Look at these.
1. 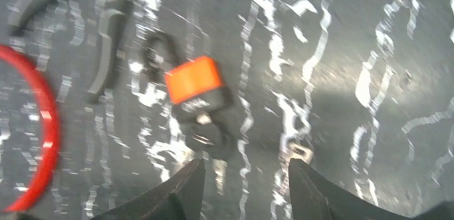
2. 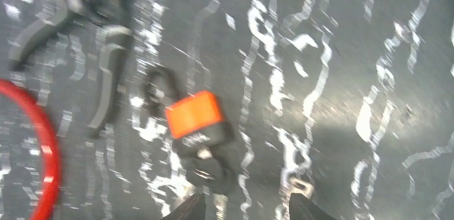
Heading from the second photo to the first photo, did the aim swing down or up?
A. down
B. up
A
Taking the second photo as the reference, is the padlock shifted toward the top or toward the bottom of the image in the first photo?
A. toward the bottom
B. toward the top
B
